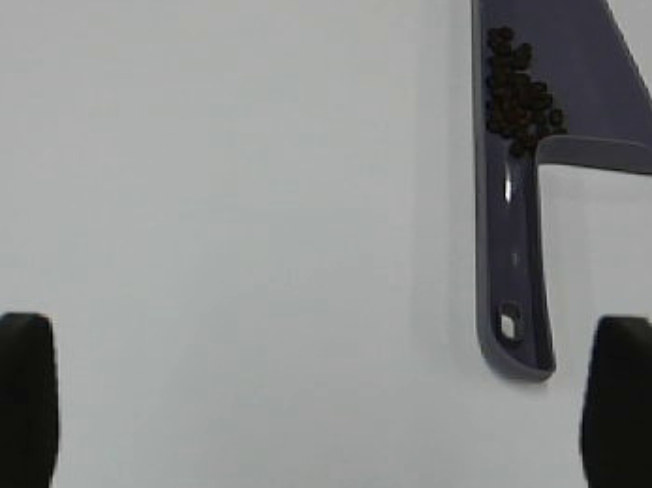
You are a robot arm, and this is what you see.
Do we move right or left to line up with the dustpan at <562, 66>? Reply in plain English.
From what I can see, right.
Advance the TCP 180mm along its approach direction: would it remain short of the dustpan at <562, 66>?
Yep.
